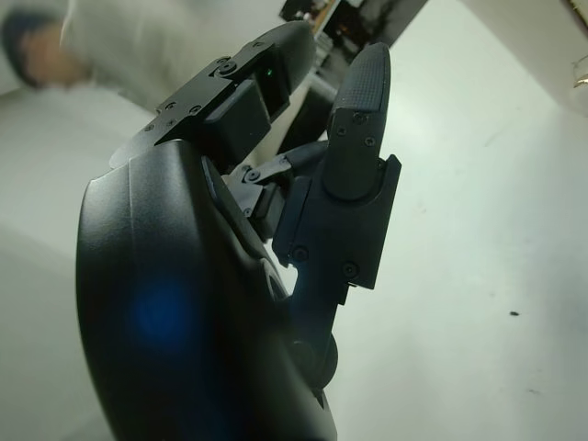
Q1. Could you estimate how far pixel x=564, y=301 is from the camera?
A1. 142 mm

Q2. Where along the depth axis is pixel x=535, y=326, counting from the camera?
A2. 148 mm

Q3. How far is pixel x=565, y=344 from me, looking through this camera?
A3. 133 mm

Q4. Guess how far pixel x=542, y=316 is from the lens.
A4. 147 mm

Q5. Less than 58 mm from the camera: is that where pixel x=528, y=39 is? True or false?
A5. False

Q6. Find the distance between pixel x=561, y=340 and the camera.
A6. 135 mm

